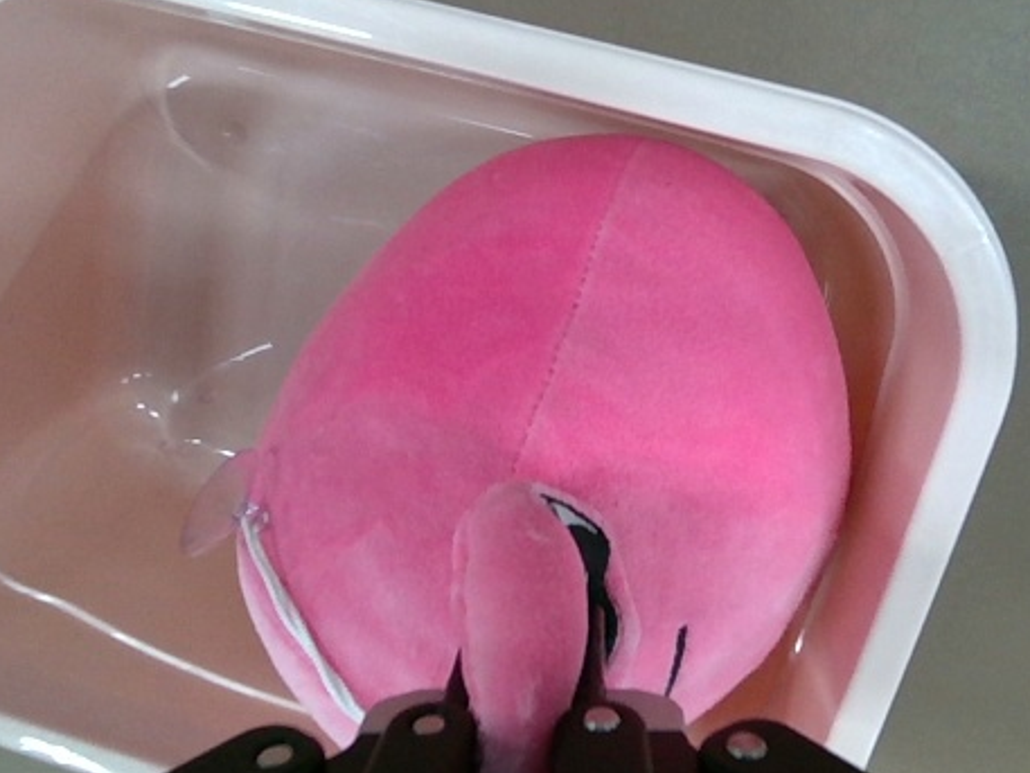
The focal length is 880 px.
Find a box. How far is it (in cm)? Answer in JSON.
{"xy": [145, 149], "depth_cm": 34.6}
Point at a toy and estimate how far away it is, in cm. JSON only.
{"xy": [571, 397], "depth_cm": 17.7}
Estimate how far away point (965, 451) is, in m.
0.198
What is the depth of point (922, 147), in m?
0.184
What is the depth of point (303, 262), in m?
0.361
